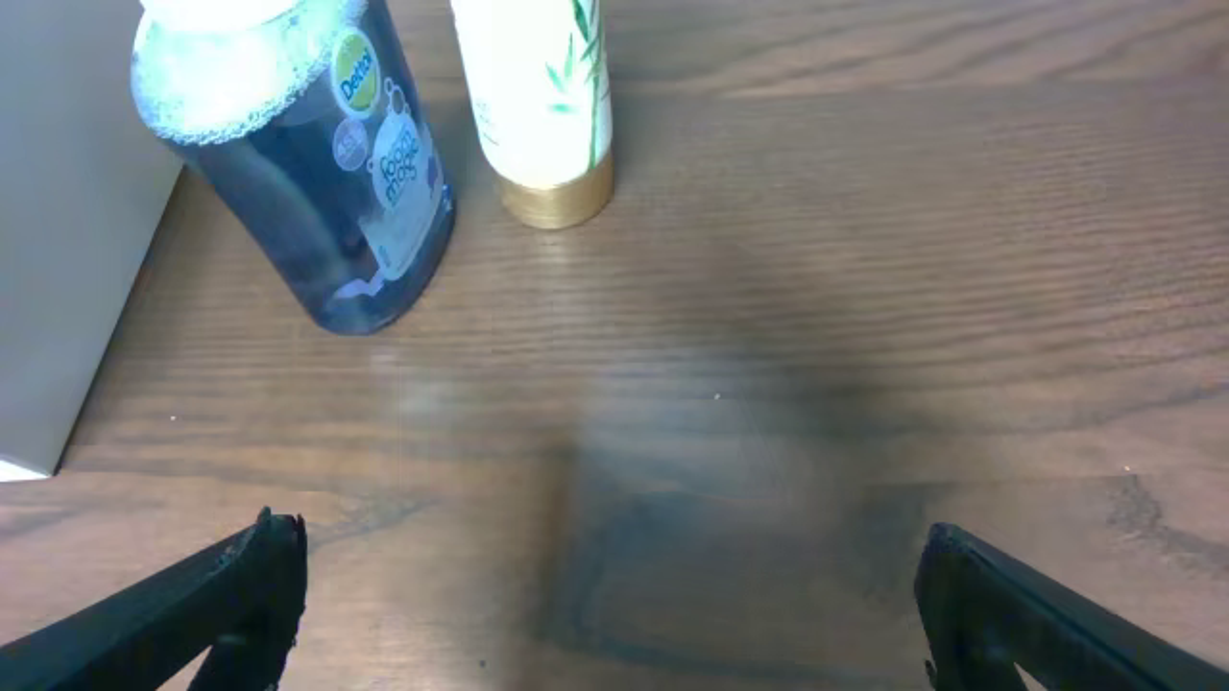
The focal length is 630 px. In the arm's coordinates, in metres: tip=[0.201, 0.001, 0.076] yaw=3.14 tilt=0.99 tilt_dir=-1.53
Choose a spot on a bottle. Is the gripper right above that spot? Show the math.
Bottle: pixel (275, 95)
Spot straight below the gripper: (630, 641)
Gap right in the picture ~ -0.081 m
Gap up in the picture ~ 0.110 m
Picture right, in the arm's axes = (cos(yaw), sin(yaw)) = (cos(3.14), sin(3.14)) = (-1.000, 0.002)
Picture up, in the arm's axes = (-sin(yaw), cos(yaw)) = (-0.002, -1.000)
Move = gap right * picture right + gap up * picture up = -0.081 * (-1.000, 0.002) + 0.110 * (-0.002, -1.000) = (0.081, -0.110) m
Target = tip + move = (0.201, 0.001) + (0.081, -0.110) = (0.282, -0.109) m
Distance to move = sqrt(0.081**2 + (-0.110)**2) = 0.137 m
Lined up (within 0.02 m)? 0.137 >= 0.02, so no
